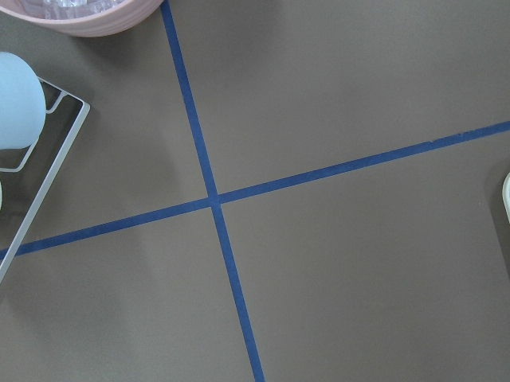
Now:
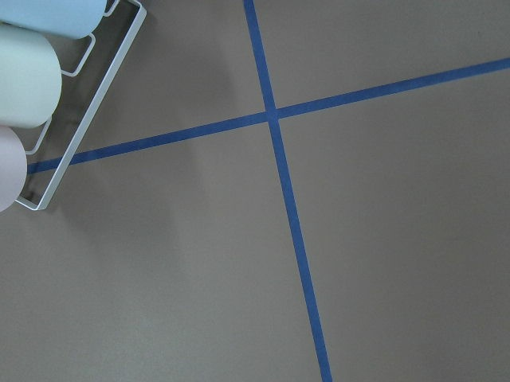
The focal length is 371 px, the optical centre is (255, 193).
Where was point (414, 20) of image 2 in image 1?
[340, 110]
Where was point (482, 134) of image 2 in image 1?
[406, 211]
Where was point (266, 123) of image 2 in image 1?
[209, 208]
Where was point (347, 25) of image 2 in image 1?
[280, 117]
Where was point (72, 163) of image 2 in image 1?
[18, 254]
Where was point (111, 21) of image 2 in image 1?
[55, 116]
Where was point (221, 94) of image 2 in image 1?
[164, 182]
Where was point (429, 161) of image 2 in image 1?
[361, 238]
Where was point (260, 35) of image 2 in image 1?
[199, 126]
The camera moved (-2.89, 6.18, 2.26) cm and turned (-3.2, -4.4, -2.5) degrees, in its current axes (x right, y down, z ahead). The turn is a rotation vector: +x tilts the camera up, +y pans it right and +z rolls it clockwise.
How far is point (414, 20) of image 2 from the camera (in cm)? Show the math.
In image 1: (340, 110)
Lens distortion: small
Corrected for the turn = (340, 110) rotated by (3.2, 4.4, 2.5) degrees = (376, 90)
Shift in y = 90 − 20 = 70 px
Pixels from centre = 90 − 193 = -103 px
Depth = (focal length × move down − pixels from centre × move ahead) / shift = (371 × 6.18 − (-103) × 2.26) / 70 = (2292.78 − (-232.78)) / 70 = 2525.56 / 70 = 36.1 cm
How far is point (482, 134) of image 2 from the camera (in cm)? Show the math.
In image 1: (406, 211)
Lens distortion: small
Corrected for the turn = (406, 211) rotated by (3.2, 4.4, 2.5) degrees = (440, 198)
Shift in y = 198 − 134 = 64 px
Pixels from centre = 198 − 193 = 5 px
Depth = (focal length × move down − pixels from centre × move ahead) / shift = (371 × 6.18 − 5 × 2.26) / 64 = (2292.78 − 11.3) / 64 = 2281.48 / 64 = 35.6 cm
